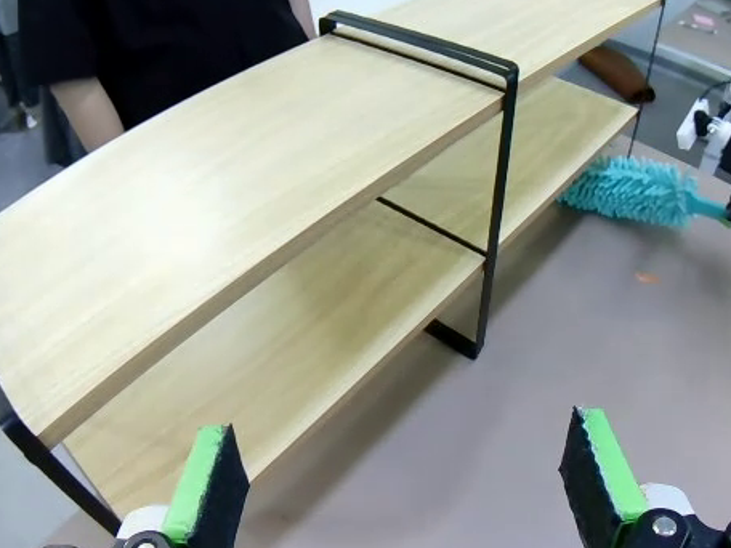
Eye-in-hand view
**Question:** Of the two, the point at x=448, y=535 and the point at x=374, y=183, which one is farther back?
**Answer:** the point at x=448, y=535

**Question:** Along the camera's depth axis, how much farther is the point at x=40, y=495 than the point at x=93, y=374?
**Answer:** 1104 mm

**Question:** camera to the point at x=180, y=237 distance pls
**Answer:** 324 mm

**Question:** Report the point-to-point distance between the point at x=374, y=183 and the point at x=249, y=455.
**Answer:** 226 mm

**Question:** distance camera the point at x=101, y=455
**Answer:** 426 mm

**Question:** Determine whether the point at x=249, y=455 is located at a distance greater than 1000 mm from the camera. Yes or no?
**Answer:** no

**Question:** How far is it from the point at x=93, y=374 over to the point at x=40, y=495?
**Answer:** 1463 mm

